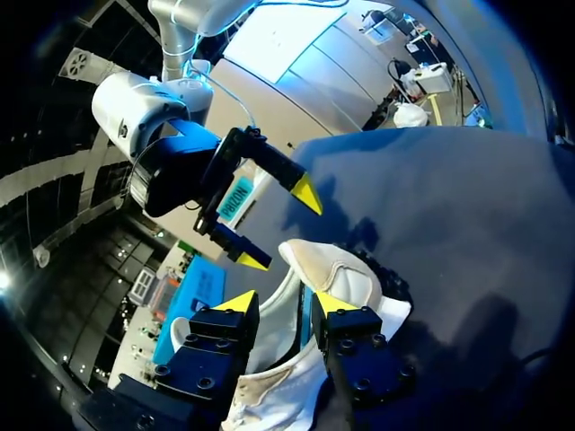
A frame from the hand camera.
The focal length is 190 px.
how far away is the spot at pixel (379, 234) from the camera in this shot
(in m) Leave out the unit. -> 0.218
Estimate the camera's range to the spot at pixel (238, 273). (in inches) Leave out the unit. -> 22.9
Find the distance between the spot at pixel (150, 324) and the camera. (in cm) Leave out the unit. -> 555.4
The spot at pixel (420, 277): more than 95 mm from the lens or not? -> Yes.
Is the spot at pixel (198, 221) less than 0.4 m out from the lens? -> Yes.
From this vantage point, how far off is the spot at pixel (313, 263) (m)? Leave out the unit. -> 0.122
